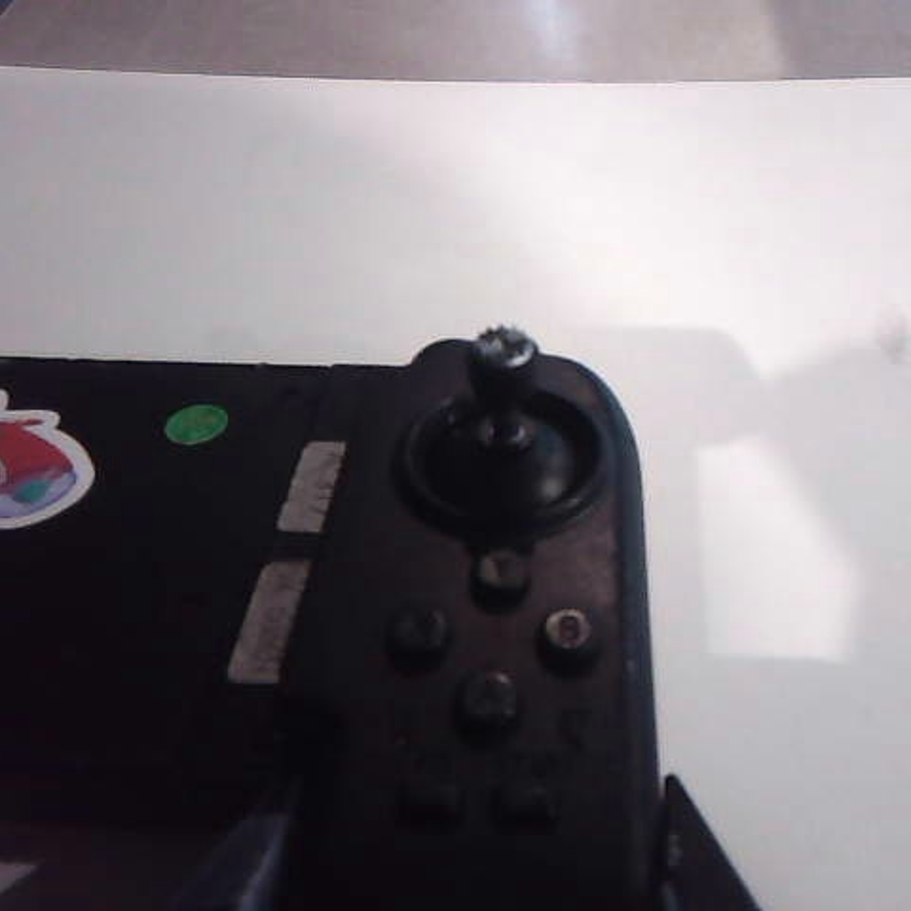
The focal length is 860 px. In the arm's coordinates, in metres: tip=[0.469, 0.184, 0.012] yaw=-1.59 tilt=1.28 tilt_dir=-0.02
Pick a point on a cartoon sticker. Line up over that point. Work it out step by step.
Cartoon sticker: at (12, 469)
Where the gripper would land: (477, 788)
Error right in the picture ≈ -0.081 m
Error up in the picture ≈ 0.054 m
Picture right, in the arm's axes = (cos(yaw), sin(yaw)) = (cos(-1.59), sin(-1.59)) = (-0.019, -1.000)
Picture up, in the arm's axes = (-sin(yaw), cos(yaw)) = (1.000, -0.019)
Move = error right · picture right + error up · picture up = -0.081 · (-0.019, -1.000) + 0.054 · (1.000, -0.019) = (0.056, 0.080) m
Goal = tip + move = (0.469, 0.184) + (0.056, 0.080) = (0.525, 0.264) m
Distance to move = √(0.056² + 0.080²) = 0.098 m
Already lined up (within 0.02 m)? 0.098 ≥ 0.02, so no
